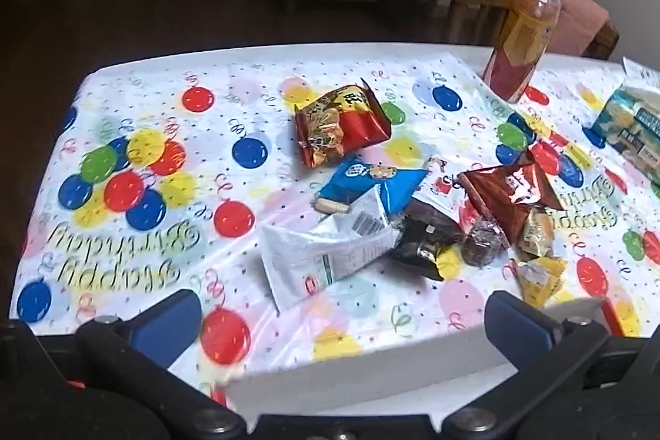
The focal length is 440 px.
If the brown packet @ <506, 193> tows the red-orange packet @ <346, 119> behind it, which way is the pair heading in the image, right or left?
Answer: right
Tap the blue packet @ <353, 177> on its left side, camera view. Does the blue packet @ <353, 177> end up farther or closer, relative to the brown packet @ <506, 193>?
Answer: closer
If this image were rotated a full 360 degrees, on which side of the juice bottle @ <536, 7> would the blue packet @ <353, 177> be, right or left?
Answer: left
In a mirrored copy of this image, which would be further left, the red-orange packet @ <346, 119> or the juice bottle @ <536, 7>?
Answer: the juice bottle
